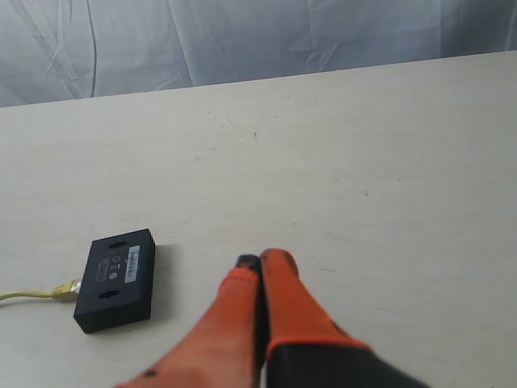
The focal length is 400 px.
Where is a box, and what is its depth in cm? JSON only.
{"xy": [117, 277], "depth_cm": 33.1}
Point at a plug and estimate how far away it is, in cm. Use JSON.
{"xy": [65, 288], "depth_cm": 34.7}
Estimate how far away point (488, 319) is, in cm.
28.0
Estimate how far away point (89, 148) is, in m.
0.573
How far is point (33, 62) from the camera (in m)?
0.857
